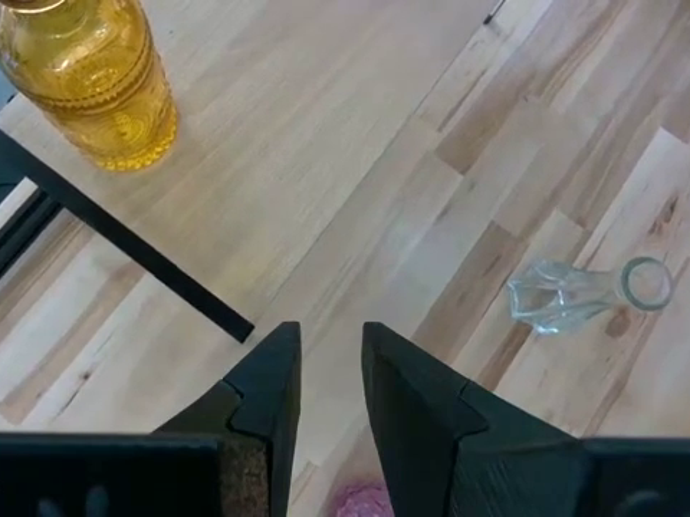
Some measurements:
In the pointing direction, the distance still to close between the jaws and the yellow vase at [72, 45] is 4.0 inches.
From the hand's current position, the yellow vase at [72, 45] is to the left.
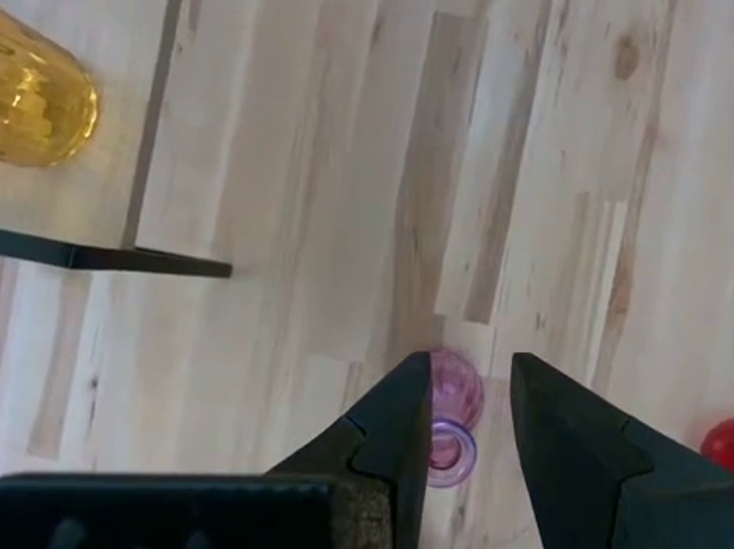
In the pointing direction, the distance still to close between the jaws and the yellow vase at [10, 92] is 4.6 inches.
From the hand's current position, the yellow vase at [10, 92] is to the left.
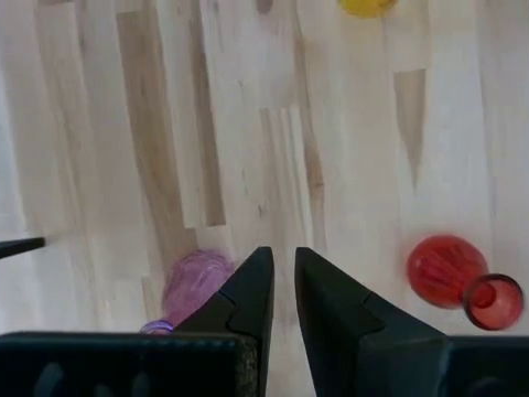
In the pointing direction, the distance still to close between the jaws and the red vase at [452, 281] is 7.1 inches.
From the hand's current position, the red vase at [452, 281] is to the right.
